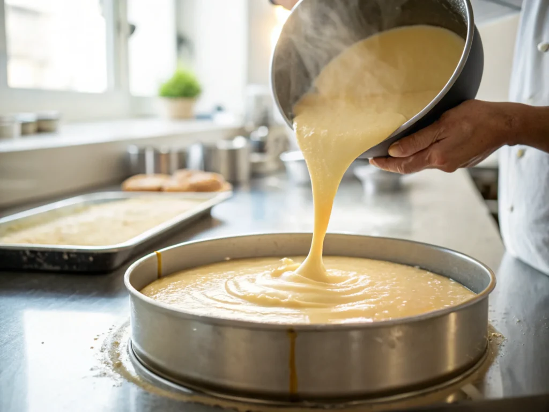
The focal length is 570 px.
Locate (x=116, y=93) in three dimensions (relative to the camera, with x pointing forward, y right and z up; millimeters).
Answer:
(3656, -1018, 725)

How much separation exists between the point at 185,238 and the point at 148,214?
0.21m

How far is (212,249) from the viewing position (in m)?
1.16

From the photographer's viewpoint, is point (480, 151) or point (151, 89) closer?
point (480, 151)

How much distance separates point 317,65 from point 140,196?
0.94 meters

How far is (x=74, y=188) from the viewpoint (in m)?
2.15

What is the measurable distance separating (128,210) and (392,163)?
96 centimetres

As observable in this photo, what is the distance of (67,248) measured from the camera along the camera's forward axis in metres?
1.18

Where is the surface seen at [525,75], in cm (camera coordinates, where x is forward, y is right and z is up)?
(134, 59, 31)

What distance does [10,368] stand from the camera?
769 millimetres

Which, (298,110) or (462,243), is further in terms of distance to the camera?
(462,243)

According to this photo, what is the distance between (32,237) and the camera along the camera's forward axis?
4.44ft

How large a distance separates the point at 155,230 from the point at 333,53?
1.92ft

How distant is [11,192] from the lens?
5.99 ft

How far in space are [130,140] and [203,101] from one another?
2166 mm

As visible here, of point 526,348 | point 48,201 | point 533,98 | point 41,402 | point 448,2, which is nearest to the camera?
point 41,402

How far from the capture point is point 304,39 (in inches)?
47.1

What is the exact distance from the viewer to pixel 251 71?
442 cm

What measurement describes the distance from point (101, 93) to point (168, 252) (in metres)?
2.66

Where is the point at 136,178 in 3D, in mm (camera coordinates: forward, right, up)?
(2219, -536, 108)

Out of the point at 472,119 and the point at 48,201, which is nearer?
the point at 472,119

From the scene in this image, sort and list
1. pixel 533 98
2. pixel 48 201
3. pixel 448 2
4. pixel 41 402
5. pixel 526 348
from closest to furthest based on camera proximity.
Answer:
pixel 41 402 < pixel 526 348 < pixel 448 2 < pixel 533 98 < pixel 48 201

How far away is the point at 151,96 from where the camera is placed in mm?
4141
